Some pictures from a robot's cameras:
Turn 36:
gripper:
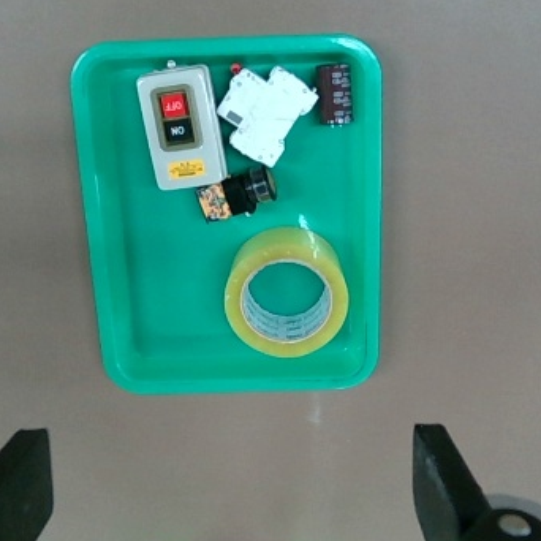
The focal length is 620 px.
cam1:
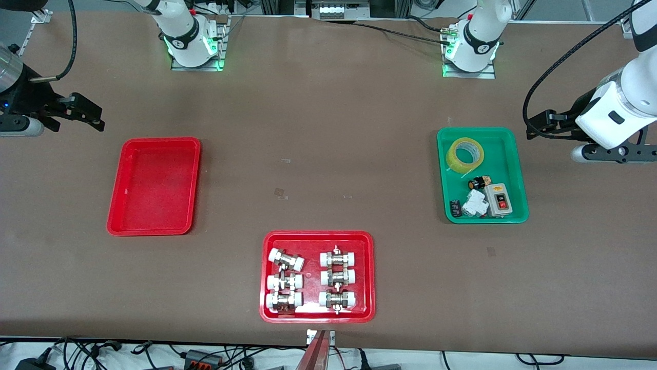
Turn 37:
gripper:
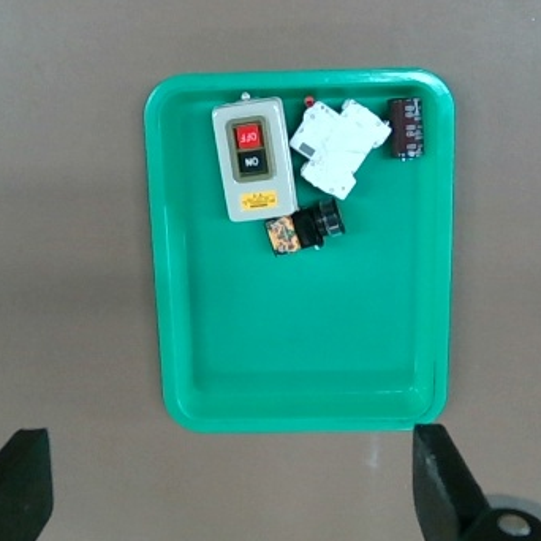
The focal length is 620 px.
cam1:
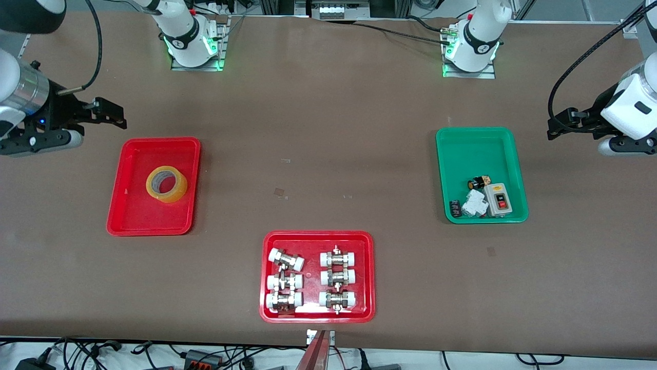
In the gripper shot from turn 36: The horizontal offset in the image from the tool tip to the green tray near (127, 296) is 13.2 cm left.
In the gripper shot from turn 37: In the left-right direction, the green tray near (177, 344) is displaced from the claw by 7.9 cm left.
